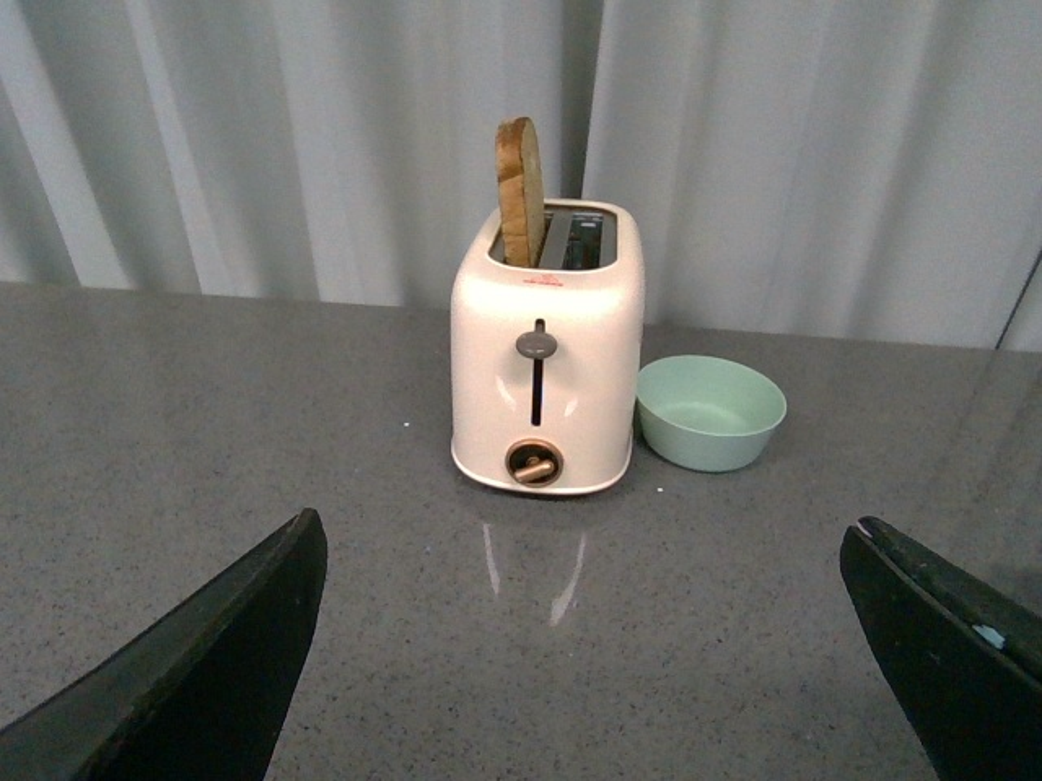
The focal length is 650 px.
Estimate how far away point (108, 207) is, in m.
0.738
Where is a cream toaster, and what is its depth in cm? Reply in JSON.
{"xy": [547, 334], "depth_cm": 37.7}
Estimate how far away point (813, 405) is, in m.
0.600
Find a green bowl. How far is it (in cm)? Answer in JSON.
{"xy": [710, 414], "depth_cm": 57.2}
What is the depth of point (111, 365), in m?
0.642
